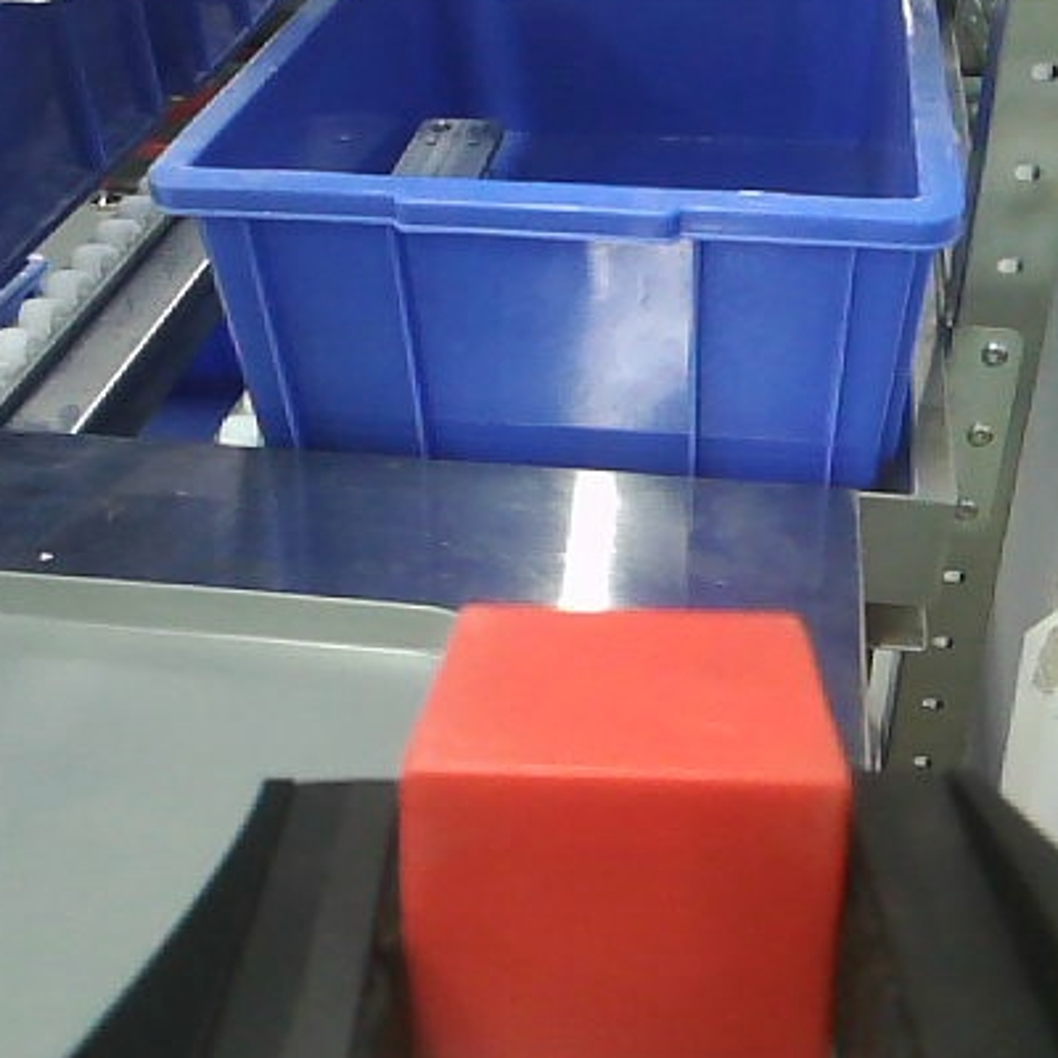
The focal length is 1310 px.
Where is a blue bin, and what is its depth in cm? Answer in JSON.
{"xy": [678, 281], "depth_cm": 56.1}
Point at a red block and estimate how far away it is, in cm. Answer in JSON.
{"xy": [625, 815], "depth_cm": 9.9}
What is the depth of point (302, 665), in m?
0.490
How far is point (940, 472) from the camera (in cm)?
62.5
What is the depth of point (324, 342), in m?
0.610
